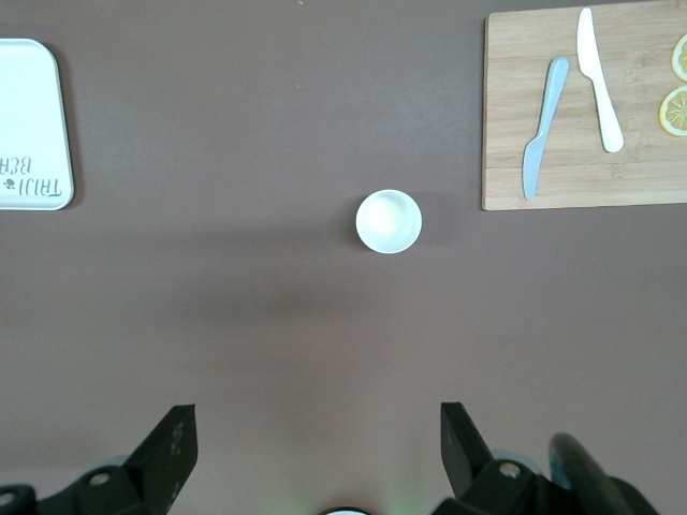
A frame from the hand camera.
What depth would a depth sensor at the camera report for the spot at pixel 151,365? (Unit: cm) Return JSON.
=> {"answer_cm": 63.3}
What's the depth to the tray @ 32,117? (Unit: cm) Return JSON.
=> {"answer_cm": 56.0}
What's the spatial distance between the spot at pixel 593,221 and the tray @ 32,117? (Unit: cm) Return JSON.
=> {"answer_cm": 77.4}
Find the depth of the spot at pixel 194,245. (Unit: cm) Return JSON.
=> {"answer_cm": 59.0}
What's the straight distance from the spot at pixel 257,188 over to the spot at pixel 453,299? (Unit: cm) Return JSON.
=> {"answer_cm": 31.6}
